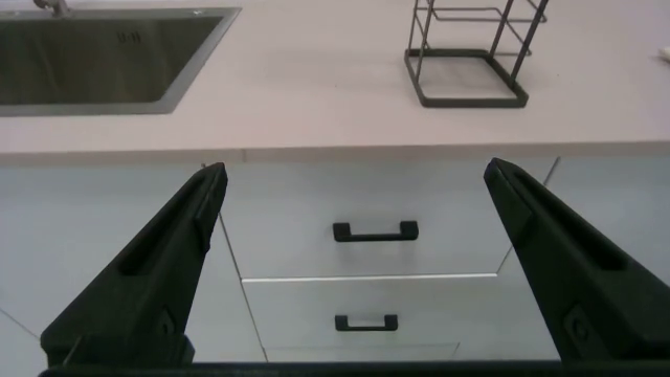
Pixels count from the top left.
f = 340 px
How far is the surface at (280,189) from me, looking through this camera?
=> 36.5 cm from the camera.
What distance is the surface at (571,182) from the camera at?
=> The camera is 36.8 cm from the surface at (571,182).
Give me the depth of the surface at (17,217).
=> 39.0 cm from the camera.
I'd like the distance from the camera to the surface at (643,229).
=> Maybe 42.4 cm.
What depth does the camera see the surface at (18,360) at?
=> Its depth is about 64.1 cm.
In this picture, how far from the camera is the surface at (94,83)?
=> That's 67.8 cm.
